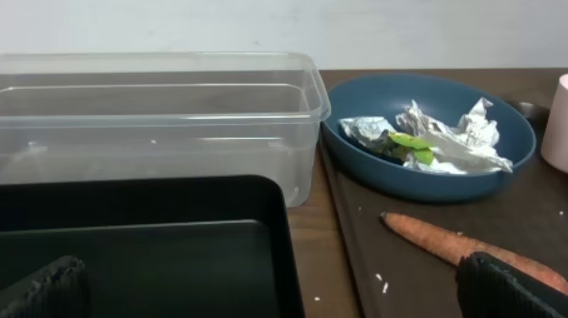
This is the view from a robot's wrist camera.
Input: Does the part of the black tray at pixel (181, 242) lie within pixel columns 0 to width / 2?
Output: Yes.
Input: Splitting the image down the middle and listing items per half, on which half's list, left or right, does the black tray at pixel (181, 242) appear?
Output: Left.
